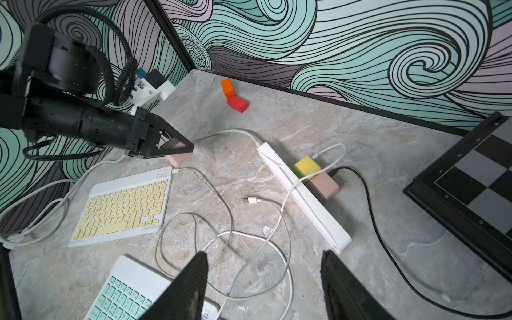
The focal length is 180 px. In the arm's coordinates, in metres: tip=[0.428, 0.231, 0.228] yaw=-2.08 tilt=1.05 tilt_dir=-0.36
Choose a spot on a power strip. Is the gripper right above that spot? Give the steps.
Power strip: at (335, 235)
Spot straight below the gripper: (298, 274)
Gap right in the image ≈ 0.061 m
Gap up in the image ≈ 0.044 m
Image right, in the arm's axes = (cos(yaw), sin(yaw)) = (cos(-2.08), sin(-2.08)) = (-0.487, -0.873)
Image up, in the arm's axes = (-sin(yaw), cos(yaw)) = (0.873, -0.487)
Move = gap right × image right + gap up × image up = 0.061 × (-0.487, -0.873) + 0.044 × (0.873, -0.487) = (0.009, -0.075) m
Goal = tip + move = (0.428, 0.231) + (0.009, -0.075) = (0.437, 0.156) m
Length of the move = √(0.009² + (-0.075)²) = 0.076 m
Lined up (within 0.02 m)? 0.076 ≥ 0.02, so no
